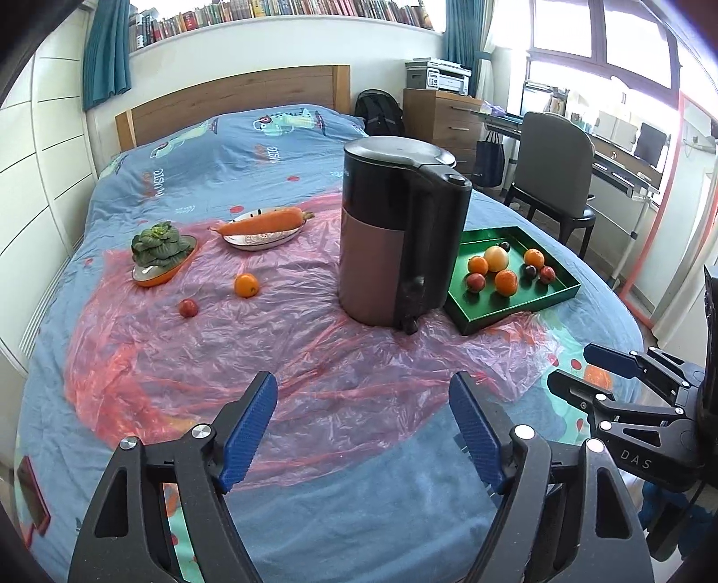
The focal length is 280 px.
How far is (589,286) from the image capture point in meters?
0.43

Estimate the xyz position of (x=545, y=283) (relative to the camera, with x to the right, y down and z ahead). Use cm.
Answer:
(36.3, -3.8, 45.0)

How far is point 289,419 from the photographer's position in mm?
281

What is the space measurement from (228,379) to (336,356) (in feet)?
0.47

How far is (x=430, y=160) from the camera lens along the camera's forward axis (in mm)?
240

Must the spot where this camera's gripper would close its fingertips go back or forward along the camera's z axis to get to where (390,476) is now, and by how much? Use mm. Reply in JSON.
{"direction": "forward", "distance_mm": 109}

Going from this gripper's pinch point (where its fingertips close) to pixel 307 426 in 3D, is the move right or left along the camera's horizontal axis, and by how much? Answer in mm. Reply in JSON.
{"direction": "left", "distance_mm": 58}

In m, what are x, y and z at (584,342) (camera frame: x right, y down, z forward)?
(0.377, 0.067, 0.346)

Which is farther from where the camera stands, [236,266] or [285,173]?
[285,173]

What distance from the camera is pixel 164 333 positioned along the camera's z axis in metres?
0.36

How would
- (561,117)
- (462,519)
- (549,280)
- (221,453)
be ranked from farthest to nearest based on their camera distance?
(561,117) → (549,280) → (462,519) → (221,453)

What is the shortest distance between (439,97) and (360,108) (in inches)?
21.16

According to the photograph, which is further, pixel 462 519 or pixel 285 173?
pixel 285 173

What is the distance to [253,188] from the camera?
78.7 cm

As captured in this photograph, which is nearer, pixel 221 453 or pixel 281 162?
pixel 221 453

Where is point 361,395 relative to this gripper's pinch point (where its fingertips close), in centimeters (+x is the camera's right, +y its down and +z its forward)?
(0.1, 7.1, 17.1)

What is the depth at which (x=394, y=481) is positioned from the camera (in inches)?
9.26

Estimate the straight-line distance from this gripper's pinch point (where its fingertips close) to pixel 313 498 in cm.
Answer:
18.6

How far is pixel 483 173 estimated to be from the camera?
1.61 meters

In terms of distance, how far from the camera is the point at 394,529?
198 mm

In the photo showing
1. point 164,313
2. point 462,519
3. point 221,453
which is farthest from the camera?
point 164,313

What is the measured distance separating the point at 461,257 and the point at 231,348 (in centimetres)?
44.1

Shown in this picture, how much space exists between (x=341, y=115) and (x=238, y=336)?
1.57 m

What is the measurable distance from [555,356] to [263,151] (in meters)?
1.25

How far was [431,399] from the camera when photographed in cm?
29.7

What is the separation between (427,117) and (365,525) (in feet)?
6.72

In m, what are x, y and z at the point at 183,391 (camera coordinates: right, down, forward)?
(-0.230, 0.115, 0.292)
